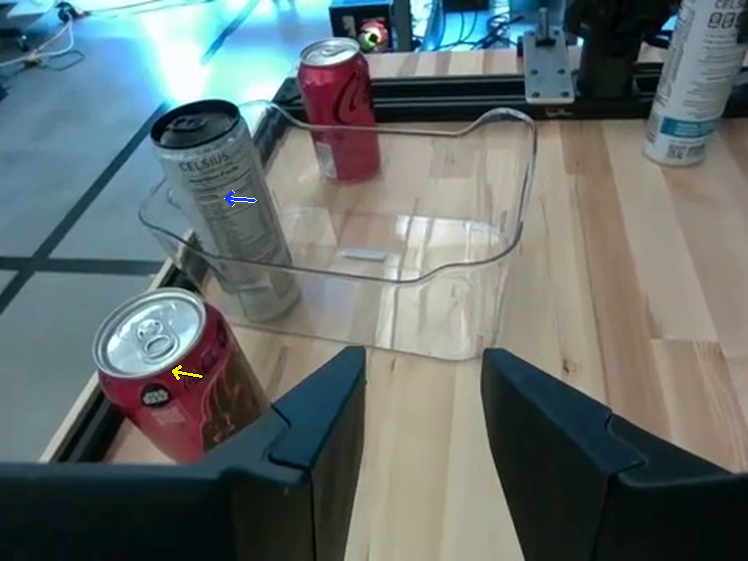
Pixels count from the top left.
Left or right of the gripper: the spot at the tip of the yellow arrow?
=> left
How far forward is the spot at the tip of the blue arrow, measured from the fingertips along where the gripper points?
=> 21.5 centimetres
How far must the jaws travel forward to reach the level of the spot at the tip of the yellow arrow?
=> 10.5 centimetres
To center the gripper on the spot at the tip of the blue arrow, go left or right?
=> left
